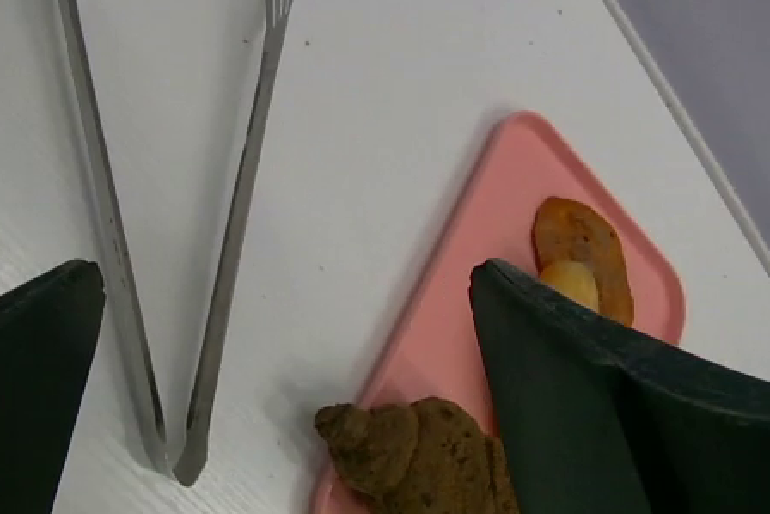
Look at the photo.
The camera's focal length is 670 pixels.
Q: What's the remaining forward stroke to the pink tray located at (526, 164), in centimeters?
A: 21.4 cm
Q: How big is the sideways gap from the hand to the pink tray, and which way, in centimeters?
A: right: 14.8 cm
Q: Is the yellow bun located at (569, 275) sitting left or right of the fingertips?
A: right
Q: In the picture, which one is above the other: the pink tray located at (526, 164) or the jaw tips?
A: the pink tray located at (526, 164)
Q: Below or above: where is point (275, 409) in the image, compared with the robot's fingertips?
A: below
